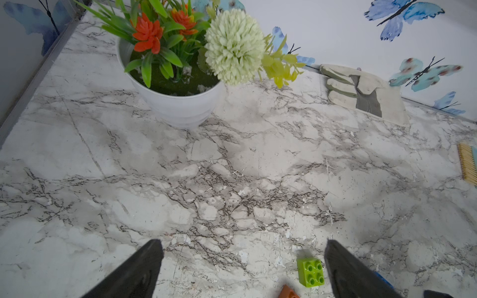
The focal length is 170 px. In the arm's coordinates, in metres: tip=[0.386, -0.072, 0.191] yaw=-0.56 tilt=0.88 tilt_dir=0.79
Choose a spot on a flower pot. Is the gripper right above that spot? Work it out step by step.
Flower pot: pixel (178, 103)
Where the gripper would land: (210, 232)
Gap right in the image ≈ -0.056 m
Gap up in the image ≈ 0.133 m
Image right, in the arm's axes = (cos(yaw), sin(yaw)) = (cos(-0.56), sin(-0.56)) = (0.847, -0.531)
Image up, in the arm's axes = (-sin(yaw), cos(yaw)) = (0.531, 0.847)
Move = gap right * image right + gap up * image up = -0.056 * (0.847, -0.531) + 0.133 * (0.531, 0.847) = (0.023, 0.142) m
New position = tip + move = (0.386, -0.072) + (0.023, 0.142) = (0.409, 0.070) m
Distance to move = sqrt(0.023^2 + 0.142^2) = 0.144 m
Lined up (within 0.02 m)? 0.144 >= 0.02, so no
